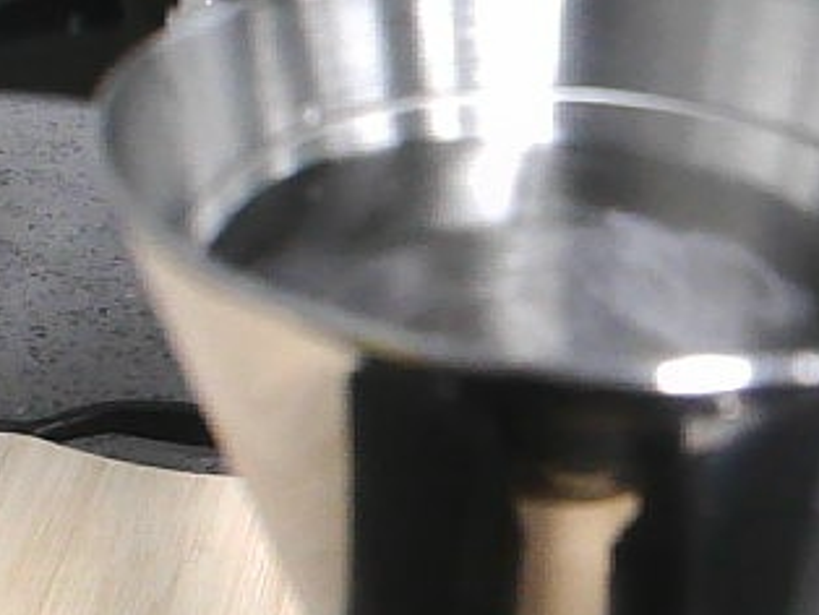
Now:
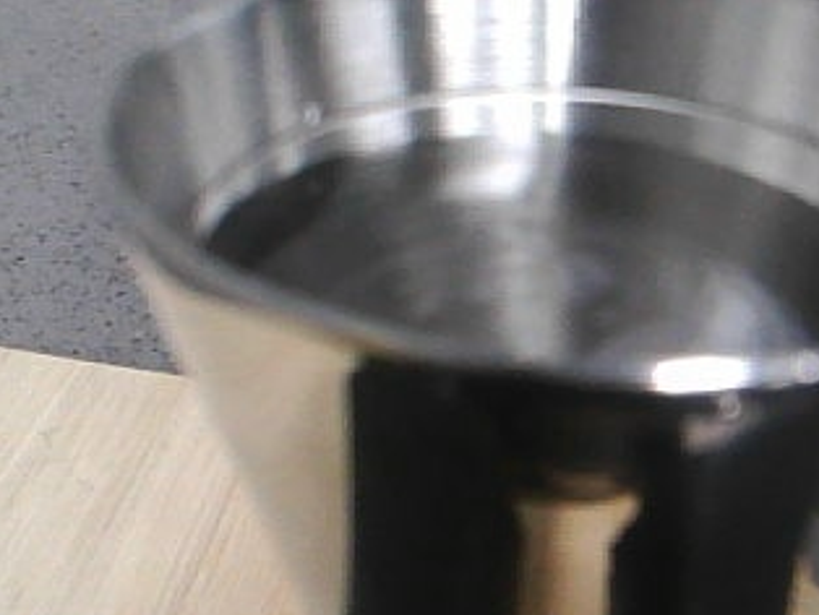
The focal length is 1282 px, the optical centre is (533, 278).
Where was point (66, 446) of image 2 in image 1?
out of view
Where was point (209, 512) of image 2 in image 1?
out of view
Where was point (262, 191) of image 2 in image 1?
moved
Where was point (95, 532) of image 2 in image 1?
out of view
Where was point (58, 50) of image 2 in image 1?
out of view
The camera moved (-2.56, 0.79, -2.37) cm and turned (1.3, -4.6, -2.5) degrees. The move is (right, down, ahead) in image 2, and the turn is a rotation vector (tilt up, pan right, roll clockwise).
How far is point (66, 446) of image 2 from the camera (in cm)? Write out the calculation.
Match in image 1: out of view, so can't triangulate
Depth ≈ 27.6 cm
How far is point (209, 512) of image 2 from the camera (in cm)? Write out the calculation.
Match in image 1: out of view, so can't triangulate
Depth ≈ 26.6 cm
